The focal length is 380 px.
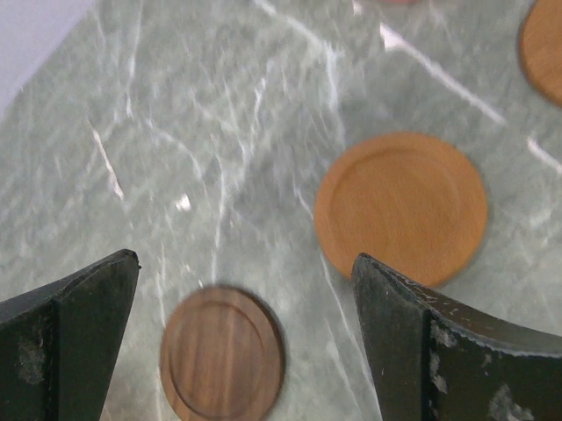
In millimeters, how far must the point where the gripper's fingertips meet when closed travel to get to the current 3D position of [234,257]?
104

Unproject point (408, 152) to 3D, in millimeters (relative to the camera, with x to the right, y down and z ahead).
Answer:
(71, -32, 215)

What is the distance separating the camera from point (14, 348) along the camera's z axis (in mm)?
71

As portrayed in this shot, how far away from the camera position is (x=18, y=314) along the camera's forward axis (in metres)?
0.078

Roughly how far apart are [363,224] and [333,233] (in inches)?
0.70

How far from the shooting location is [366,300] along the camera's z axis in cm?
13.2

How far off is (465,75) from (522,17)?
0.133ft

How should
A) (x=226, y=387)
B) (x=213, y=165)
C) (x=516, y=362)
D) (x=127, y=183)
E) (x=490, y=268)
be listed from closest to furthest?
1. (x=516, y=362)
2. (x=490, y=268)
3. (x=226, y=387)
4. (x=213, y=165)
5. (x=127, y=183)

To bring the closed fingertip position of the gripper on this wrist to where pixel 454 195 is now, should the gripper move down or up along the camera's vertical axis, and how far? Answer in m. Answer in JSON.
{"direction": "up", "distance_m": 0.026}

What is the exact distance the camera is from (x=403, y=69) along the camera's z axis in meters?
0.234

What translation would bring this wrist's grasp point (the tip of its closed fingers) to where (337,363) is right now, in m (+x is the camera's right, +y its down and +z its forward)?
(0.046, 0.066, 0.061)

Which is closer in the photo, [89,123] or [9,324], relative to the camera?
[9,324]

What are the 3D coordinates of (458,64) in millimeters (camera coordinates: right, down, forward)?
(101, -83, 221)

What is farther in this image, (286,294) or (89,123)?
(89,123)

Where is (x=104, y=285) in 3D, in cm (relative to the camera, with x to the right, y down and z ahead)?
(-5.5, 2.3, 11.3)

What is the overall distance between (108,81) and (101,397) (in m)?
0.315

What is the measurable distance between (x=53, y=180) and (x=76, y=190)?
1.56 inches

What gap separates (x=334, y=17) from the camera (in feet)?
0.861

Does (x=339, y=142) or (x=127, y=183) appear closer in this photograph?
(x=339, y=142)

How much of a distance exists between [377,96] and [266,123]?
0.075 metres

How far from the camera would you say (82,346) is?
0.099 meters

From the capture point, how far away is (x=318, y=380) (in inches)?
8.34

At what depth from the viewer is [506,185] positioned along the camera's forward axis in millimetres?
198

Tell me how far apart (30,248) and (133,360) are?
0.545 ft

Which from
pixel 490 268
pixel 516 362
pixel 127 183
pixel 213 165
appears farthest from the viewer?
pixel 127 183

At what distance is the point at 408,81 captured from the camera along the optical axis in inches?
9.09

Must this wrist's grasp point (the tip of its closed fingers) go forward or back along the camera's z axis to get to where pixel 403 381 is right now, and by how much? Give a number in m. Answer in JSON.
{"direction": "back", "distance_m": 0.050}
